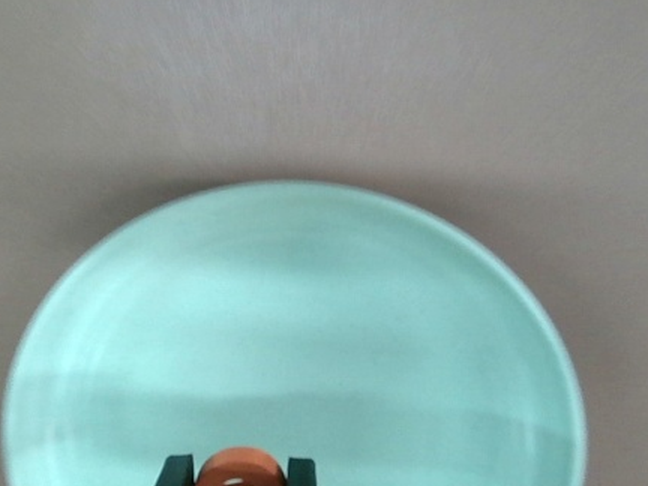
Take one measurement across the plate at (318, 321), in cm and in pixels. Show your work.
Real size ≈ 18.4 cm
Edges: (18, 351), (581, 402)
Size in the image = √((581 - 18)² + (402 - 351)²) = 565 px
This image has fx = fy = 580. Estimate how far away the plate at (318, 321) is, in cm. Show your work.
Depth = focal length · real size / size in the image = 580 · 18.4 / 565 = 18.9 cm
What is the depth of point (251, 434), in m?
0.217
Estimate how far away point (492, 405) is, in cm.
20.7
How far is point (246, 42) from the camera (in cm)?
18.5
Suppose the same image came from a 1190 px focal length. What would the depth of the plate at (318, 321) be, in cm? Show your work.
Depth = focal length · real size / size in the image = 1190 · 18.4 / 565 = 38.8 cm
